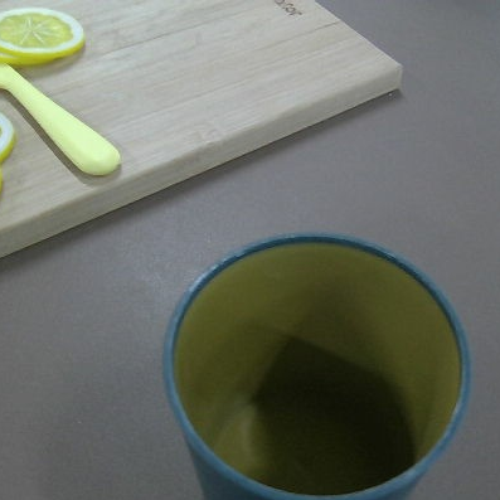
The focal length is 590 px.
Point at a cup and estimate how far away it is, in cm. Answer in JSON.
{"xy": [316, 353], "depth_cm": 22.2}
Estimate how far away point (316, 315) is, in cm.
20.4
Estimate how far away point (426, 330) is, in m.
0.178
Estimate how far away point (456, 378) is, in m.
0.160
